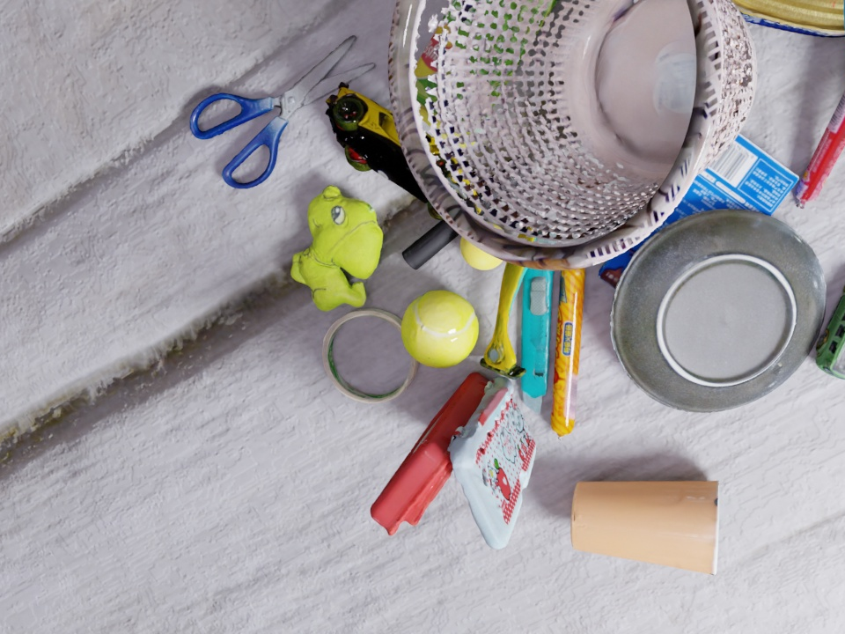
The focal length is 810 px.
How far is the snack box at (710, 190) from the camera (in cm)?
65.5
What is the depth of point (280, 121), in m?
0.675
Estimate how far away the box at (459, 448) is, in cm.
62.8
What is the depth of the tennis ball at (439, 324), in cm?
68.0
